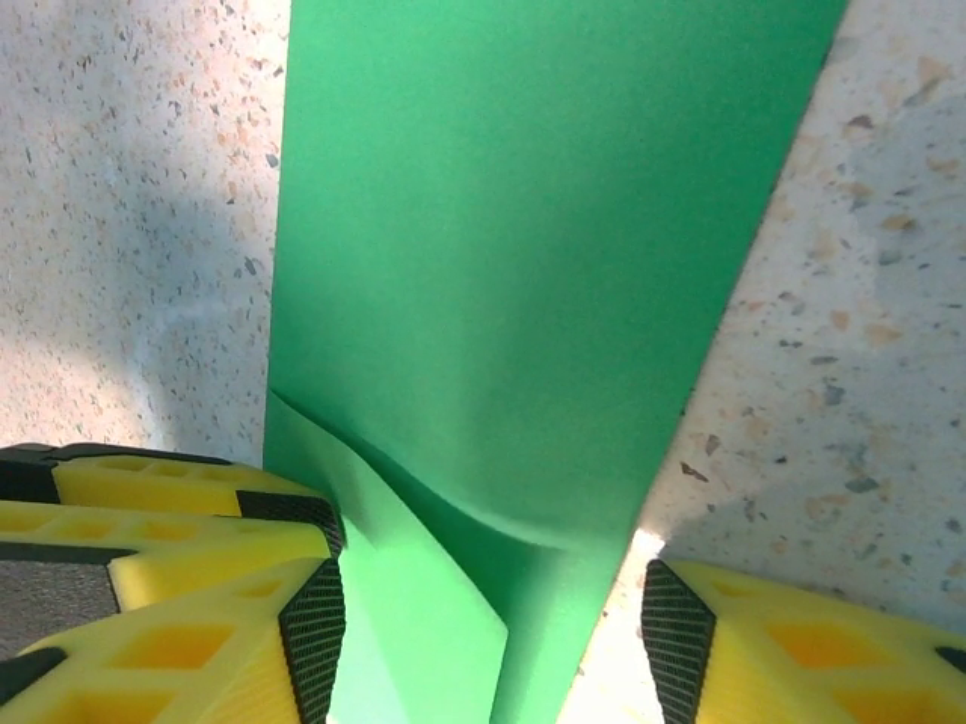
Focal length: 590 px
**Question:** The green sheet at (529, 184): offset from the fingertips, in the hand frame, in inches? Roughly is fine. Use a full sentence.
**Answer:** Using the gripper's own axes, the move from the fingertips to the green sheet at (529, 184) is 0 in right, 2 in up and 1 in forward.

